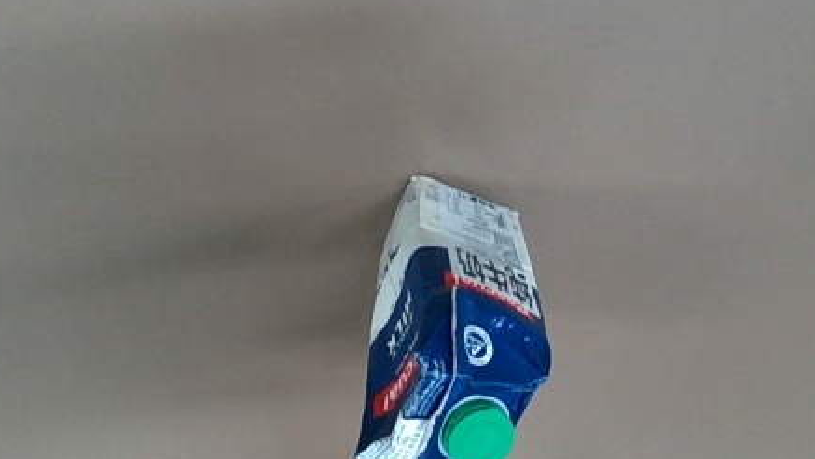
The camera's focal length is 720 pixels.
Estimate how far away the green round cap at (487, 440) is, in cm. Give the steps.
Physical size ≈ 3.2 cm
Endpoints: (442, 440), (513, 440)
Apparent size = 513 − 442 = 71 px
Distance = focal length × physical size / apparent size = 720 × 3.2 / 71 = 32.5 cm
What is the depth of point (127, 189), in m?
0.47
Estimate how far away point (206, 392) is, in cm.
54.2
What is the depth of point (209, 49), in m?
0.43
